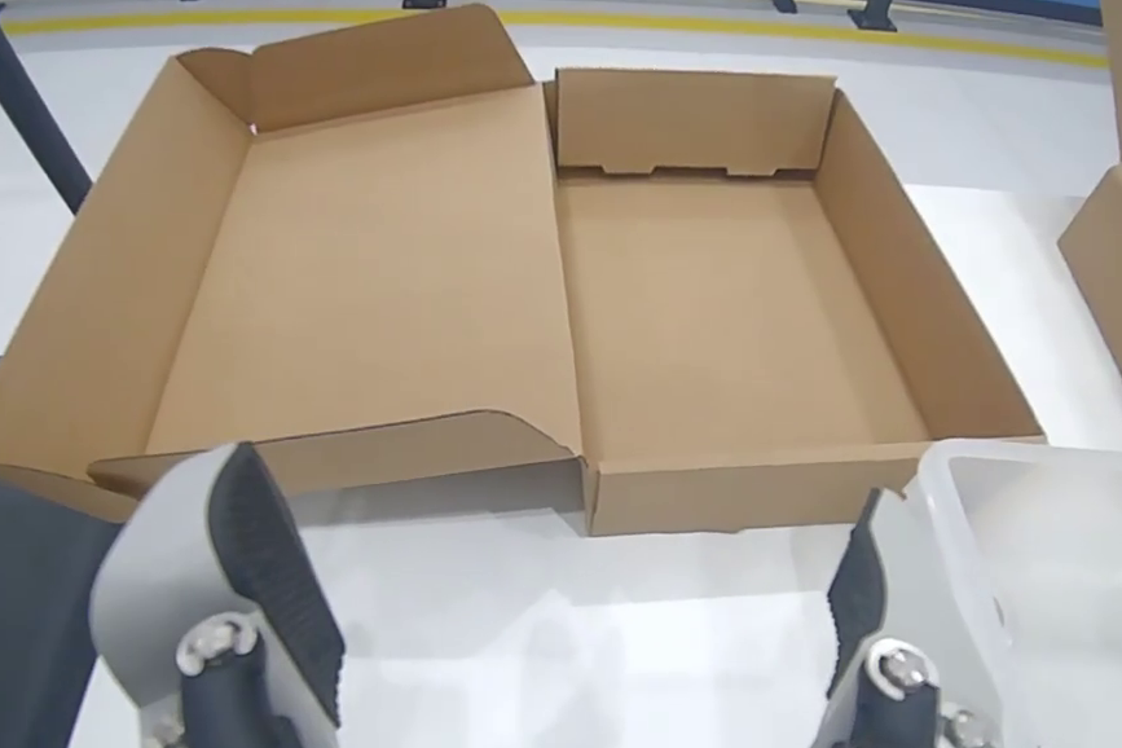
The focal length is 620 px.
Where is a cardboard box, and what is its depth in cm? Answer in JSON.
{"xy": [329, 247], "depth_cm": 35.3}
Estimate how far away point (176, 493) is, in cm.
9.3
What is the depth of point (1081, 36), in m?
1.556
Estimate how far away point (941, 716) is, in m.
0.080
